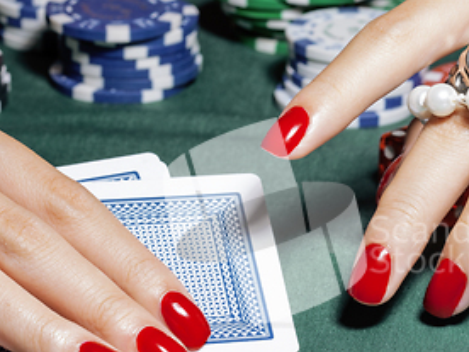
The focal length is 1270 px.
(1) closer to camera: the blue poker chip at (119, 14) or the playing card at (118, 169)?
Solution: playing card
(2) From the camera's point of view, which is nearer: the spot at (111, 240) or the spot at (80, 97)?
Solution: spot at (111, 240)
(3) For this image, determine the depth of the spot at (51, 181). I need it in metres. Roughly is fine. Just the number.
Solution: 0.26
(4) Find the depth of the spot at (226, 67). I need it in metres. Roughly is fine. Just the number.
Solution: 0.37
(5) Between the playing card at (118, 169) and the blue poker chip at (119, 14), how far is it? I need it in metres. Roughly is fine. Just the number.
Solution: 0.07
